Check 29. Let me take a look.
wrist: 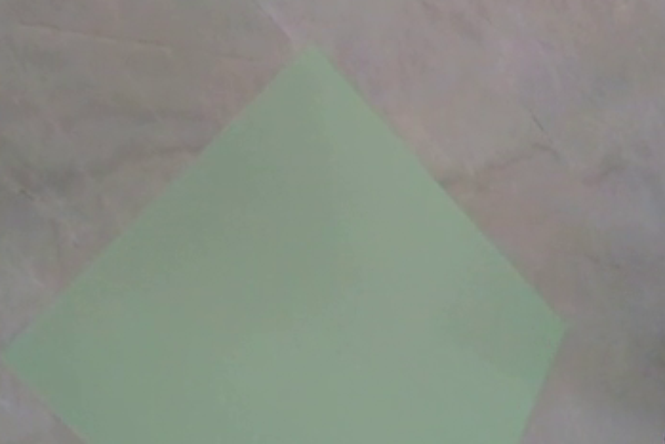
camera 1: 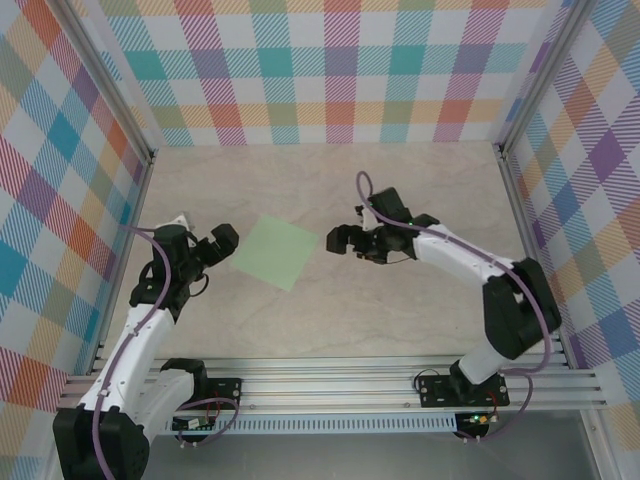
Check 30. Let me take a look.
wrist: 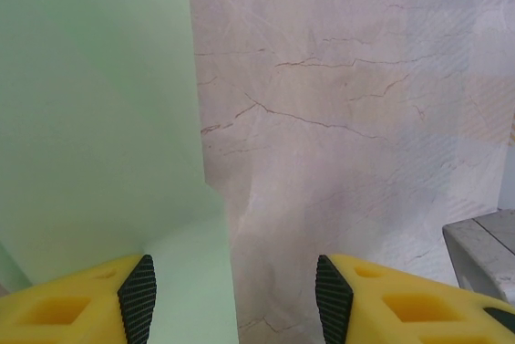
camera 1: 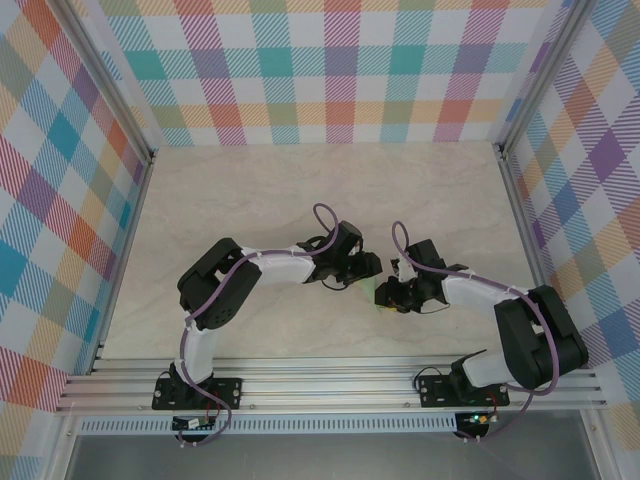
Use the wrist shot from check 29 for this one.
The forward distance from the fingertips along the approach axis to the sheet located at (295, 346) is 157 mm.
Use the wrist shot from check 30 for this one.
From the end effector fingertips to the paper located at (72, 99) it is 61 mm.
